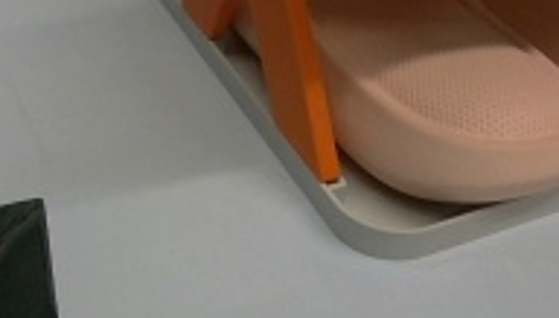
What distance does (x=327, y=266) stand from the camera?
19.0 cm

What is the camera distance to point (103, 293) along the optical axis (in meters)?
0.180

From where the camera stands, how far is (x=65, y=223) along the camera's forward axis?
0.203 meters

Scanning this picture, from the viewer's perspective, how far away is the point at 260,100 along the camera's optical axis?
0.853 feet

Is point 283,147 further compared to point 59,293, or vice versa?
point 283,147

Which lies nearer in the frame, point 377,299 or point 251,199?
point 377,299

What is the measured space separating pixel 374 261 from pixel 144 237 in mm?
72

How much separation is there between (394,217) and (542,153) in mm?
49

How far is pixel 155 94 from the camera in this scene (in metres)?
0.267

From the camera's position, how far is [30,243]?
85 millimetres

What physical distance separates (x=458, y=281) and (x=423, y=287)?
1.1 cm

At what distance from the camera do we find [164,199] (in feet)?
0.699

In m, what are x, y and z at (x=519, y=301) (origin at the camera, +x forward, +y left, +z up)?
(0.181, -0.071, -0.042)

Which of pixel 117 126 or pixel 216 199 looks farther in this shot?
pixel 117 126

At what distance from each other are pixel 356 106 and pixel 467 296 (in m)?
0.069

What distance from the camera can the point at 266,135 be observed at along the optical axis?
23.8 cm

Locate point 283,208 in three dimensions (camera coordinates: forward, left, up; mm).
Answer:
(211, -2, -17)

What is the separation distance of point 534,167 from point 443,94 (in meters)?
0.036

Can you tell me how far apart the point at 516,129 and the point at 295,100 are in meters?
0.069

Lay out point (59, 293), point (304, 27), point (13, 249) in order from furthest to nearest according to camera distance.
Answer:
point (304, 27)
point (59, 293)
point (13, 249)

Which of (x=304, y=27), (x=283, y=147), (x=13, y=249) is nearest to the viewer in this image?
(x=13, y=249)

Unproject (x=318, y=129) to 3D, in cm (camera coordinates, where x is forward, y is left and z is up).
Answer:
(20.1, -1.3, 0.9)

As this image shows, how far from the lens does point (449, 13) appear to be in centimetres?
25.3
